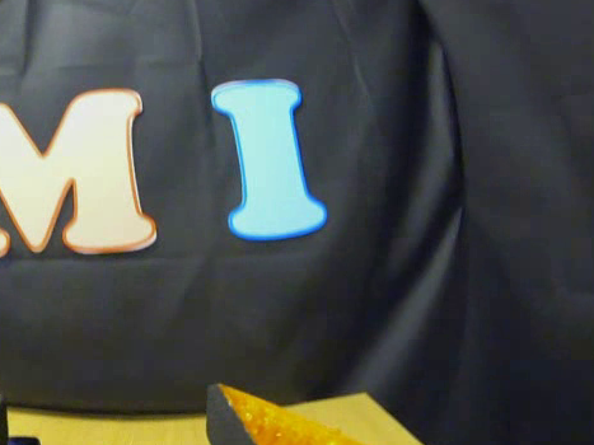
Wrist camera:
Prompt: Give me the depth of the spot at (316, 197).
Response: roughly 717 millimetres

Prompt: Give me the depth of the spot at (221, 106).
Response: roughly 688 millimetres

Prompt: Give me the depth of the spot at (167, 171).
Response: roughly 644 millimetres

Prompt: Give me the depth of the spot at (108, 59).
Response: roughly 634 millimetres

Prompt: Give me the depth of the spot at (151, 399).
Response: roughly 613 millimetres

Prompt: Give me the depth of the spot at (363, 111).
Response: roughly 776 millimetres

